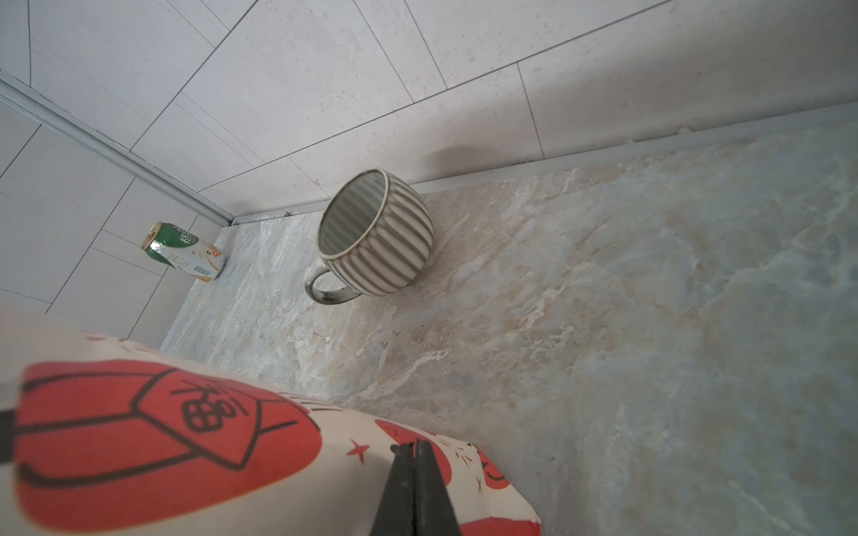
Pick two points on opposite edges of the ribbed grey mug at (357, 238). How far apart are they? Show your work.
Actual span ≈ 10.6 cm
Endpoints: (319, 226), (425, 261)
Span in pixels = √((425 - 319)² + (261 - 226)²) = 112 px
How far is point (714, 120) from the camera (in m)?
0.211
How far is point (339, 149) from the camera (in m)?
0.381
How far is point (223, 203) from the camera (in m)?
0.676
